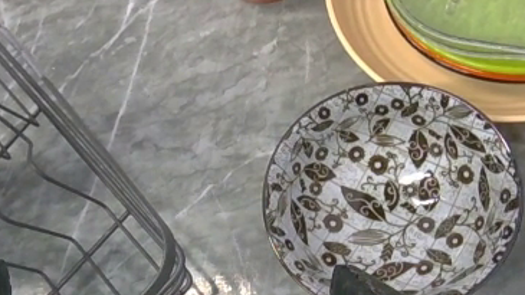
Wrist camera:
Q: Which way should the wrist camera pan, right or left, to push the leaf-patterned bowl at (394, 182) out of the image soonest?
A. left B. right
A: A
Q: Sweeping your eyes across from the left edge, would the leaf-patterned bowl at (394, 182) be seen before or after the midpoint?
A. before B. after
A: B
